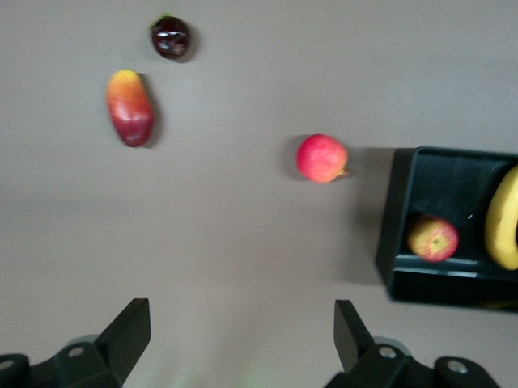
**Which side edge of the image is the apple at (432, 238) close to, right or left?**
right

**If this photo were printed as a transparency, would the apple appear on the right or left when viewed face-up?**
right

